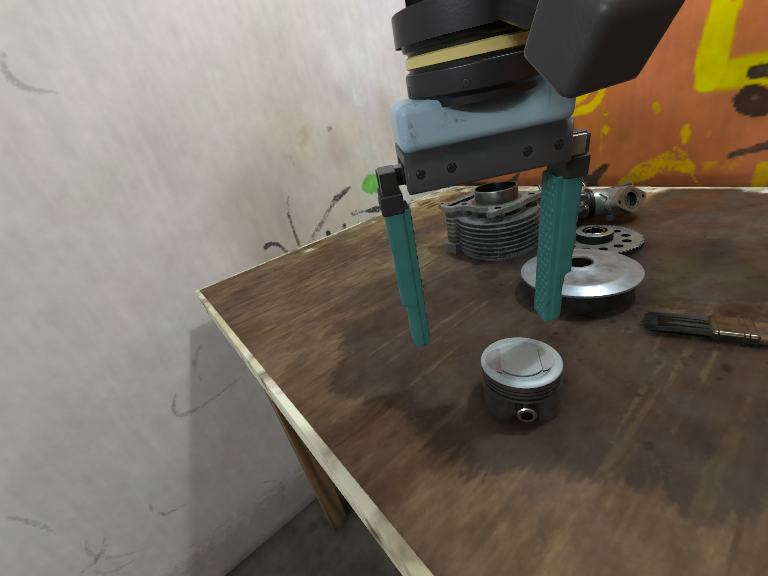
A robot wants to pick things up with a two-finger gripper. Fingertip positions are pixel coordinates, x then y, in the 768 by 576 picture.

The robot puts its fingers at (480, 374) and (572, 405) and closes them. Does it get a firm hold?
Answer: Yes

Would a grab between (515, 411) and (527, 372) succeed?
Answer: No

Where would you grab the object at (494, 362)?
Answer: [[469, 386], [578, 393]]

